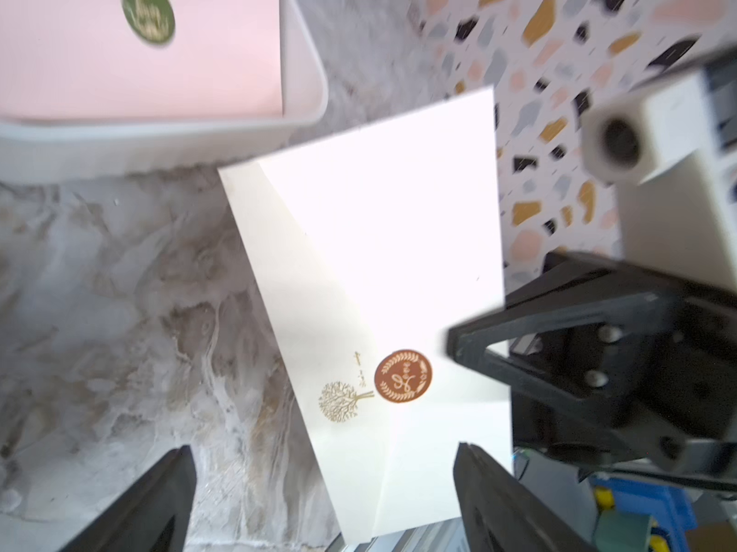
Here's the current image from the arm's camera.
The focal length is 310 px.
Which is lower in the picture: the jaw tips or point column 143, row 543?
point column 143, row 543
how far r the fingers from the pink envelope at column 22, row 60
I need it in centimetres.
approximately 21.8 centimetres
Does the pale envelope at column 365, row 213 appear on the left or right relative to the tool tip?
right
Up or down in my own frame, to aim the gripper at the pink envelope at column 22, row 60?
up
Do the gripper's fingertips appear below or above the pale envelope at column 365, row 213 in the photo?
below
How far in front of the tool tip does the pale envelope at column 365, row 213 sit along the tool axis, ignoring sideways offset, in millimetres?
approximately 64 millimetres
